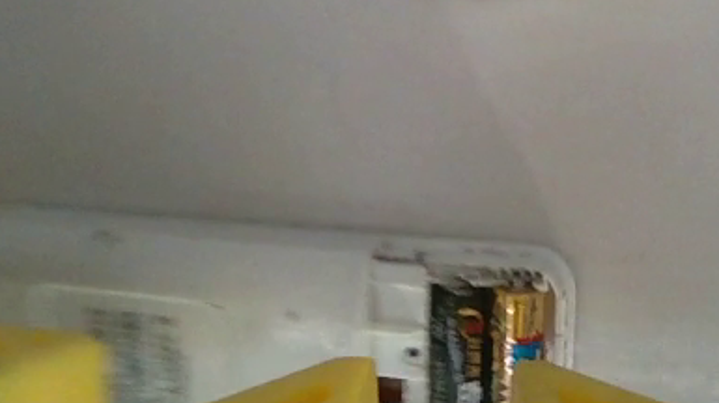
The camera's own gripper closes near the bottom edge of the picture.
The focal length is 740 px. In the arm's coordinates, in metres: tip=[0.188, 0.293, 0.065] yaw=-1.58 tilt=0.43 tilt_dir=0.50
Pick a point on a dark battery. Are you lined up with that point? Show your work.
Dark battery: at (462, 308)
Going straight down, the gripper lands at: (492, 300)
Error right in the picture ≈ -0.005 m
Error up in the picture ≈ -0.002 m
Picture right, in the arm's axes = (cos(yaw), sin(yaw)) = (cos(-1.58), sin(-1.58)) = (-0.009, -1.000)
Picture up, in the arm's axes = (-sin(yaw), cos(yaw)) = (1.000, -0.009)
Move = error right × picture right + error up × picture up = -0.005 × (-0.009, -1.000) + (-0.002) × (1.000, -0.009) = (-0.002, 0.005) m
Goal = tip + move = (0.188, 0.293) + (-0.002, 0.005) = (0.186, 0.298) m
Distance to move = √((-0.002)² + 0.005²) = 0.005 m
Lined up (within 0.02 m)? 0.005 < 0.02, so yes
